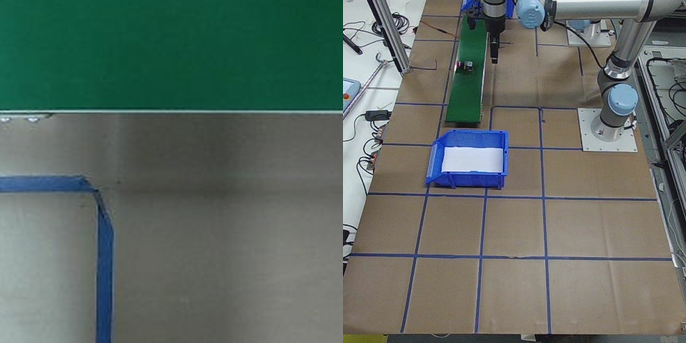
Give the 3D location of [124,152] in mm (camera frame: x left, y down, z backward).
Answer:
(29, -12, -455)

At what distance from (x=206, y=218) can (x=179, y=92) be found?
0.359 ft

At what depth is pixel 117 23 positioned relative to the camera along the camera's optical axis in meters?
0.38

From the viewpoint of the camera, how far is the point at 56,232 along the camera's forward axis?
0.45 metres

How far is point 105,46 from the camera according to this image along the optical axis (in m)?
0.38

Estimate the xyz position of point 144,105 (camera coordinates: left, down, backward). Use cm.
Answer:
(1.4, -3.4, -38.3)

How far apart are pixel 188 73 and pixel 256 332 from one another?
185 millimetres

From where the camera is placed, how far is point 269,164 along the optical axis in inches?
18.49

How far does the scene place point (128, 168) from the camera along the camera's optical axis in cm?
45.6

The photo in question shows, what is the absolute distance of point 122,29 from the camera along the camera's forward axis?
379 mm

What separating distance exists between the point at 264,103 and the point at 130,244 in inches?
5.07

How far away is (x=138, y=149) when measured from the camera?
0.46 m

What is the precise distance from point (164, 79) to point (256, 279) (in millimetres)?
158

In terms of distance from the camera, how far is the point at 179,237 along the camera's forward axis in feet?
1.53

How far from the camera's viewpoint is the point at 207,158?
46.3 cm

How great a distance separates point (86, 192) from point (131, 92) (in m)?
0.10

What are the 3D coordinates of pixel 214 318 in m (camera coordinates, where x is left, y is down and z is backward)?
(-0.027, 0.094, -0.474)

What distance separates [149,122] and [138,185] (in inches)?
1.56
